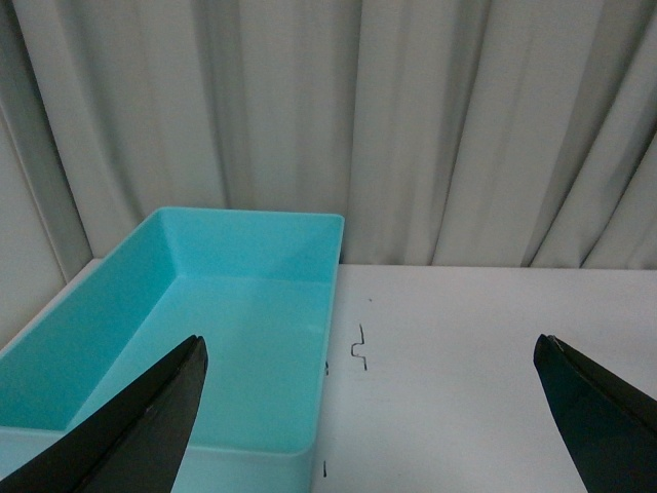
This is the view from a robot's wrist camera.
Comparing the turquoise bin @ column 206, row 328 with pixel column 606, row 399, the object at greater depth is the turquoise bin @ column 206, row 328.
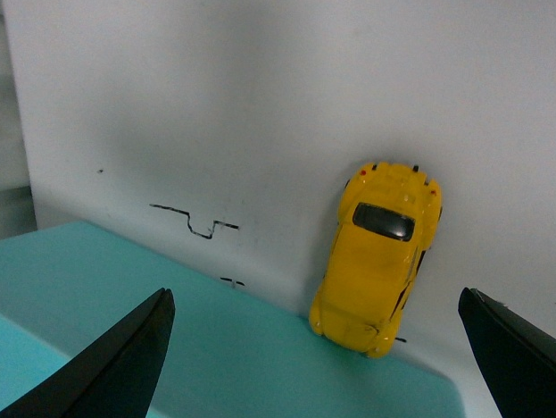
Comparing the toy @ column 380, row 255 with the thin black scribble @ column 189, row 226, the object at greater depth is the thin black scribble.
